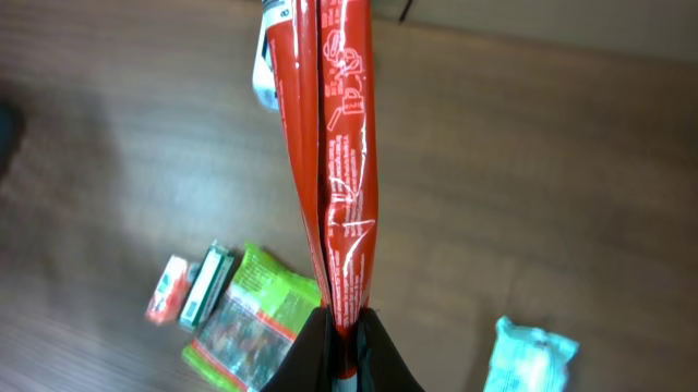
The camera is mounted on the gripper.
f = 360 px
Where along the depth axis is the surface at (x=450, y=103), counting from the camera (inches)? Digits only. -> 18.2
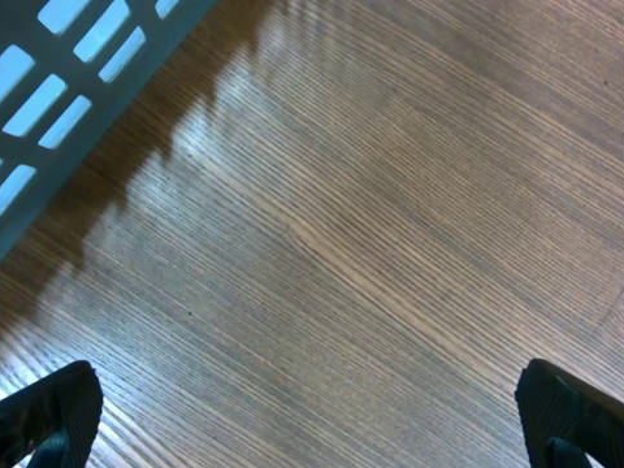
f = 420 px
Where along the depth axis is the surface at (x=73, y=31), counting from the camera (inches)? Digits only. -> 5.5
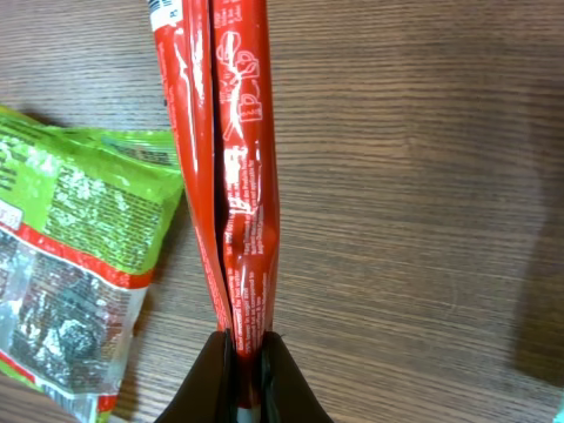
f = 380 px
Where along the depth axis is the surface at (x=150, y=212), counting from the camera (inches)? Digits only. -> 7.2
